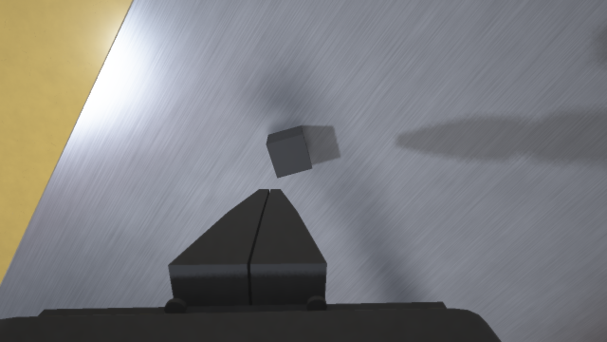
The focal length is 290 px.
- the cube from gripper fingertips: 8.7 cm
- Wrist camera up/down from the tool axis toward point (571, 301): Down
- camera depth of point (436, 54): 24.5 cm
- tip-to-point (329, 265) offset: Right by 5.3 cm, down by 14.2 cm, forward by 12.3 cm
- in-plane offset from the tool axis to point (436, 54): Right by 13.6 cm, up by 7.5 cm
